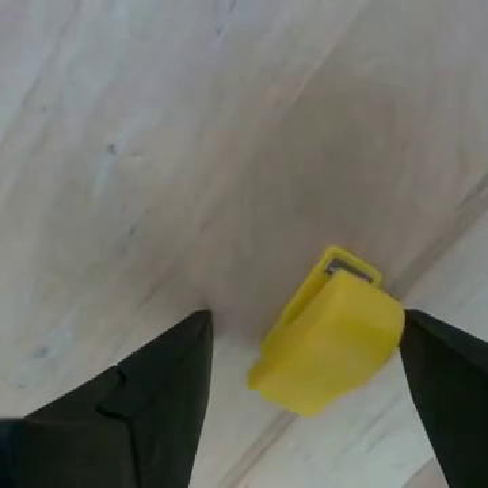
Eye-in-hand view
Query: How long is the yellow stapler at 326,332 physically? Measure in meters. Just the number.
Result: 0.042
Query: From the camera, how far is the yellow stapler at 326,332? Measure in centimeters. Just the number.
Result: 9.7
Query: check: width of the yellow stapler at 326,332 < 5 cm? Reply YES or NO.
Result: YES
